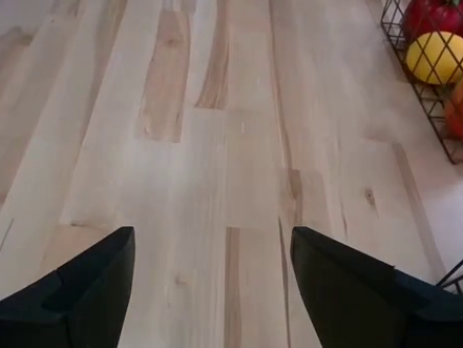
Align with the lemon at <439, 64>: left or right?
right

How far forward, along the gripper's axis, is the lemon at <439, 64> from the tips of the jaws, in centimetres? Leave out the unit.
28.8

